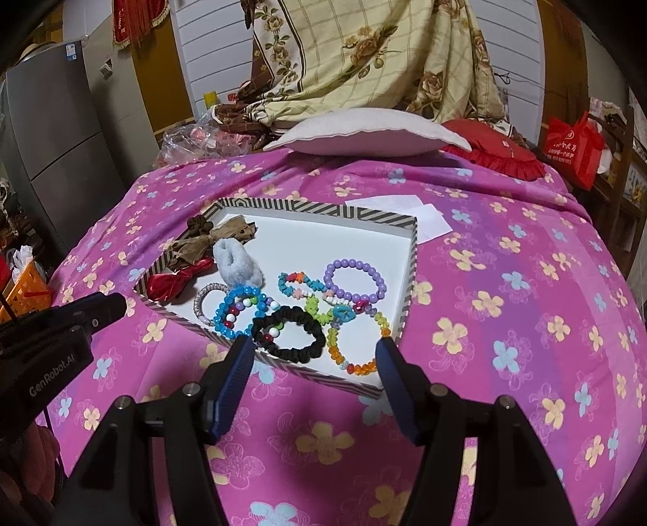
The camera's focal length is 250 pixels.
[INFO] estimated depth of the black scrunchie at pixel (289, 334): 24.7 centimeters
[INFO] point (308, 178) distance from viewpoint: 47.8 centimeters
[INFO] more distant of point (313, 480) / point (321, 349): Point (321, 349)
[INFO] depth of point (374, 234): 33.5 centimeters
